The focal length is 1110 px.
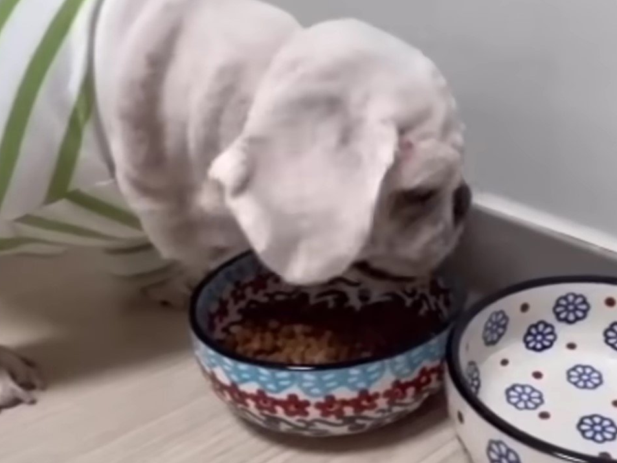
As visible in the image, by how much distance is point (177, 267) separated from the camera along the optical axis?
1106 mm

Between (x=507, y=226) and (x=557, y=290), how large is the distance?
0.11m

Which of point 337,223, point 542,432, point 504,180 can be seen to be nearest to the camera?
point 337,223

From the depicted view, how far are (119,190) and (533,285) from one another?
1.13 feet

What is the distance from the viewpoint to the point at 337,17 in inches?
42.3

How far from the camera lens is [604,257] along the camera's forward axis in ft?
3.07

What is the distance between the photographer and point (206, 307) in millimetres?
954

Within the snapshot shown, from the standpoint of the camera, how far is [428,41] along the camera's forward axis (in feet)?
3.29

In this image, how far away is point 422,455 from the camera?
866mm

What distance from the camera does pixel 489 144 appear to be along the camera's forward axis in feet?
3.30

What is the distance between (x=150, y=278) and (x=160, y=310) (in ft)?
0.12

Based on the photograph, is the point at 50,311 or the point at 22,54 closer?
the point at 22,54

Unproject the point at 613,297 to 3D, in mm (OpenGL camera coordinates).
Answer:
(246, -53, -897)

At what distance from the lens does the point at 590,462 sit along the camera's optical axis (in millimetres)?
687

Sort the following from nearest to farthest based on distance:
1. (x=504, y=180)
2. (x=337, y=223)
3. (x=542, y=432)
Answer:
(x=337, y=223) < (x=542, y=432) < (x=504, y=180)

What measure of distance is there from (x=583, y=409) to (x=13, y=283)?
618 mm

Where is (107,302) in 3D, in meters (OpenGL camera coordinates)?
(-0.20, -0.07, -1.13)

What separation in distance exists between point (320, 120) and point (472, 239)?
364 millimetres

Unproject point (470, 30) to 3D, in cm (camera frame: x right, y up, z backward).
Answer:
(14, 18, -97)

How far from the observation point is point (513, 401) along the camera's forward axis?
0.86 meters

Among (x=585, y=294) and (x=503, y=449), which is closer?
(x=503, y=449)

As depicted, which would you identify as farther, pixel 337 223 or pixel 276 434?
pixel 276 434

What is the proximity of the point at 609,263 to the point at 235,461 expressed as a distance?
1.15 feet
